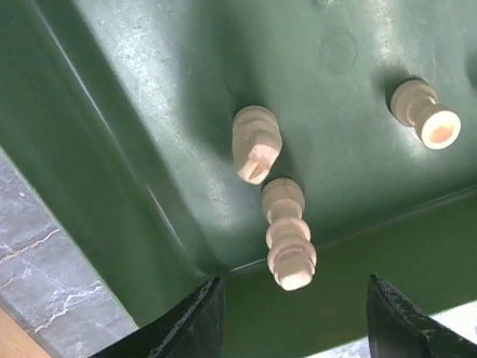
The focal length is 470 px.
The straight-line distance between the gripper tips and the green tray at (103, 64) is 10.1 cm.
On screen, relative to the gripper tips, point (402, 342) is lower.
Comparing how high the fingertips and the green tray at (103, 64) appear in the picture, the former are lower.
